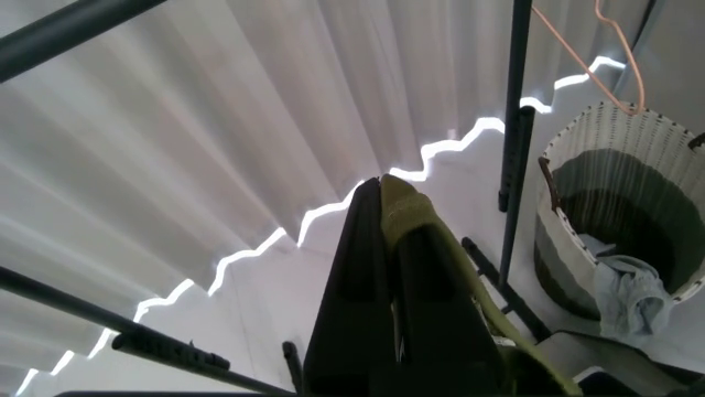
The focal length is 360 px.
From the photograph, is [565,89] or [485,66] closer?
[485,66]

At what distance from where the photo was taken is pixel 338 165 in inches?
53.30

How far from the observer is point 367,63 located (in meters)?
1.09

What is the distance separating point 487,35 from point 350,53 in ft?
1.66

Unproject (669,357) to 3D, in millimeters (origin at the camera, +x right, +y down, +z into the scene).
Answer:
(824, 408, 921)

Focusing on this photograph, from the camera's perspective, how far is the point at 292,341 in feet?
4.03

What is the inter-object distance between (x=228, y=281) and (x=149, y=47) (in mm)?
908

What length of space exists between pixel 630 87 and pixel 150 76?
164.0 cm

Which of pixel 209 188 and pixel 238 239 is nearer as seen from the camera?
pixel 209 188

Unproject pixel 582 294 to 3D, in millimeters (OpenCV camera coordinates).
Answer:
(552, 226, 852)

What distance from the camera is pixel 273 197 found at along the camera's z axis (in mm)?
1313

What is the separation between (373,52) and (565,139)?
0.58 metres

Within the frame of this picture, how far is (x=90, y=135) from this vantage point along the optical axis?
2.958 ft

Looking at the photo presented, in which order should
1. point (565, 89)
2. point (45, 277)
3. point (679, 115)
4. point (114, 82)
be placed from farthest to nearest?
point (565, 89) > point (679, 115) > point (45, 277) > point (114, 82)

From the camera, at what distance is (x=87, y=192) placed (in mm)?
991

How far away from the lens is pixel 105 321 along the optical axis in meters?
0.51

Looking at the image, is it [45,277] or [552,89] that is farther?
[552,89]

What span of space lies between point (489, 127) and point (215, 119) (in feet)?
3.58

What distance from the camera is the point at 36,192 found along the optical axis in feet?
3.03

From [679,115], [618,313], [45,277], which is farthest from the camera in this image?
[679,115]

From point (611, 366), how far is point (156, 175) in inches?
49.14

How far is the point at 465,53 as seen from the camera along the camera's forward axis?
4.038 ft

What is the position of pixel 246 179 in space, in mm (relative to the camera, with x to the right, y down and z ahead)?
(-356, -73, 1204)
